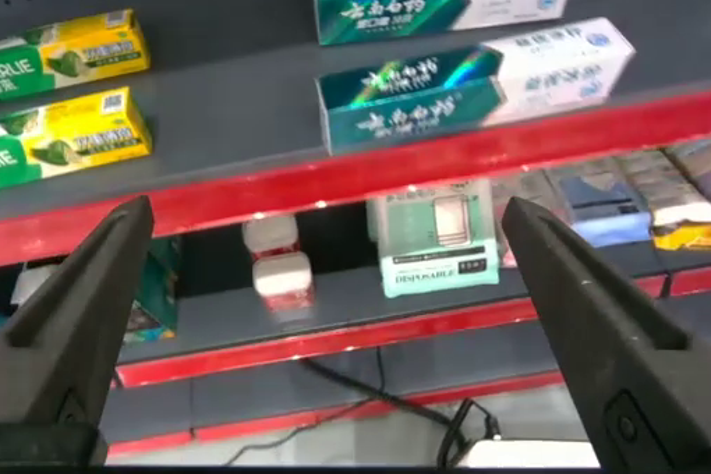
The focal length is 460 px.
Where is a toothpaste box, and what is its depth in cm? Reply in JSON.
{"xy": [537, 74], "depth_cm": 30.8}
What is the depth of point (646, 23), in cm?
37.5
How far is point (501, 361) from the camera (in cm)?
97.2
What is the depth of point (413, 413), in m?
1.131
